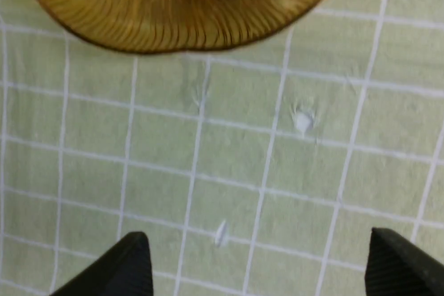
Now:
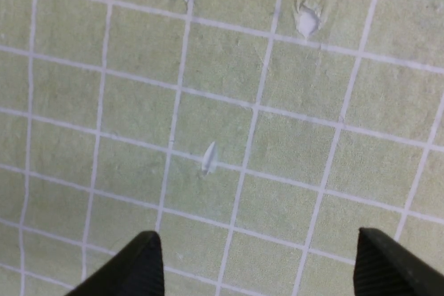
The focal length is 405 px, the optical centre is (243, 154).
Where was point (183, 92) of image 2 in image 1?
[197, 178]
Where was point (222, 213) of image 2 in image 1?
[234, 282]
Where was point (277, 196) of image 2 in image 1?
[285, 267]
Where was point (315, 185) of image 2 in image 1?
[319, 255]
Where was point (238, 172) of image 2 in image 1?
[248, 245]
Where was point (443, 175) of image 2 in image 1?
[432, 247]
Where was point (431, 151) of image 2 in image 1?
[421, 226]
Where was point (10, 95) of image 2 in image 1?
[43, 183]
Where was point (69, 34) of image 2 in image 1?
[95, 131]
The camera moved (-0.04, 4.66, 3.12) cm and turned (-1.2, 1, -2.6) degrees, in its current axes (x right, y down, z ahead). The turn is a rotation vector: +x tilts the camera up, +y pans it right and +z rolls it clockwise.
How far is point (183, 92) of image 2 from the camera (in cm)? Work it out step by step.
In image 1: (197, 178)
Lens distortion: small
With the camera's turn undone = (197, 178) rotated by (1.2, -1, 2.6) degrees = (189, 167)
Shift in y = 167 - 92 = 75 px
Pixels from centre = 167 - 154 = 13 px
Depth = (focal length * move down - pixels from centre * move ahead) / shift = (405 * 4.66 - 13 * 3.12) / 75 = (1887.3 - 40.56) / 75 = 1846.74 / 75 = 24.6 cm
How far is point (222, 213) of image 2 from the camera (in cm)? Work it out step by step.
In image 1: (234, 282)
Lens distortion: small
With the camera's turn undone = (234, 282) rotated by (1.2, -1, 2.6) degrees = (221, 272)
Shift in y = 272 - 213 = 59 px
Pixels from centre = 272 - 154 = 118 px
Depth = (focal length * move down - pixels from centre * move ahead) / shift = (405 * 4.66 - 118 * 3.12) / 59 = (1887.3 - 368.16) / 59 = 1519.14 / 59 = 25.7 cm
